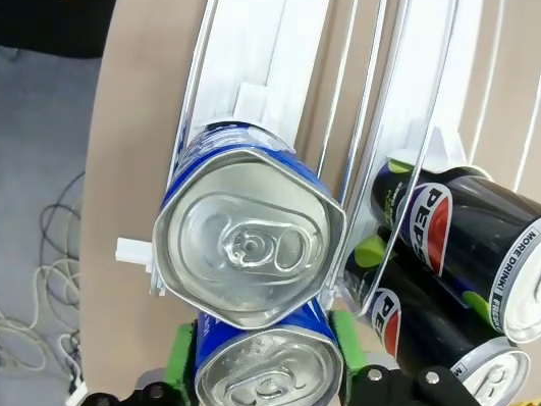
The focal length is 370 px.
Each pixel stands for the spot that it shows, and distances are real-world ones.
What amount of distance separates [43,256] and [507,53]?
1359 millimetres

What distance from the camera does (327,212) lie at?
101 mm

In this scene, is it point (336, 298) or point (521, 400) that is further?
point (521, 400)

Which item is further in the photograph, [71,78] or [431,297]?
[71,78]

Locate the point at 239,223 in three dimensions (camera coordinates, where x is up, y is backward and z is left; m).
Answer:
(-0.005, -0.096, 0.008)

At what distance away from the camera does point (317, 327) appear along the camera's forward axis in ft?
0.356

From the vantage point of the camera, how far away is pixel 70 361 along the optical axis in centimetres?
124.3

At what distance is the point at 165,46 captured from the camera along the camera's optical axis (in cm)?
20.4

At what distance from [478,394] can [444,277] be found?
5.8cm

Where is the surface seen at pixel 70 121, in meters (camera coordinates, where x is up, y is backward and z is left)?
(0.260, -1.023, 0.619)

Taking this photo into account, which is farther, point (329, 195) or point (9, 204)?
point (9, 204)

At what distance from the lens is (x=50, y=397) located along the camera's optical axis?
4.223 feet

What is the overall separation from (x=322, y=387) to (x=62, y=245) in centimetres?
124.8

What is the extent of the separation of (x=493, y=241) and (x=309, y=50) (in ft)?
0.498

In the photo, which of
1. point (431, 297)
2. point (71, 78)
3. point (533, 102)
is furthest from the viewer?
point (71, 78)

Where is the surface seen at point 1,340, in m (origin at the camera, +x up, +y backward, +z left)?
(-0.565, -1.180, 1.121)

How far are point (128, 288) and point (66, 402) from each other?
1.505 m

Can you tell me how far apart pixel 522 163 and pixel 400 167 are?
140 millimetres

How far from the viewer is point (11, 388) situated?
1.253 m

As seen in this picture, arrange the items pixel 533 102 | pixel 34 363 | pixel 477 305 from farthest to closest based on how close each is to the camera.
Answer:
pixel 34 363
pixel 533 102
pixel 477 305

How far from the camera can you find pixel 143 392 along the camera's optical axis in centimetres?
9.3

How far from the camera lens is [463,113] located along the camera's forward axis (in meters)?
0.249

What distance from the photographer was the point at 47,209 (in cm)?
108.3
